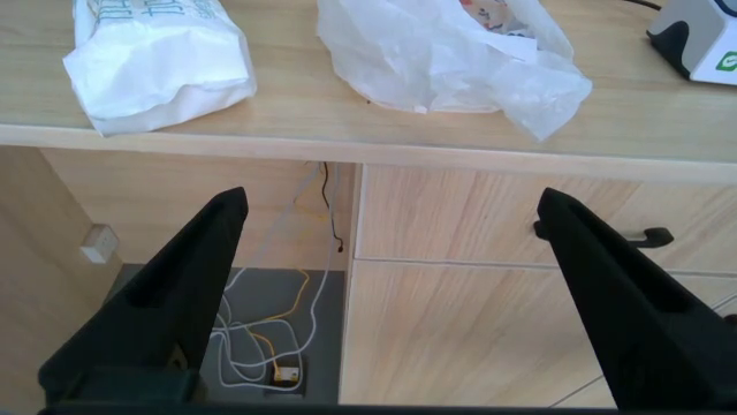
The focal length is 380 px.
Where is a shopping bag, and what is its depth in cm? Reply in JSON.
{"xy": [448, 58], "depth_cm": 22.9}
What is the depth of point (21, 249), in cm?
87.1
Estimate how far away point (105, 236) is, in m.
1.086
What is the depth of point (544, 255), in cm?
38.8
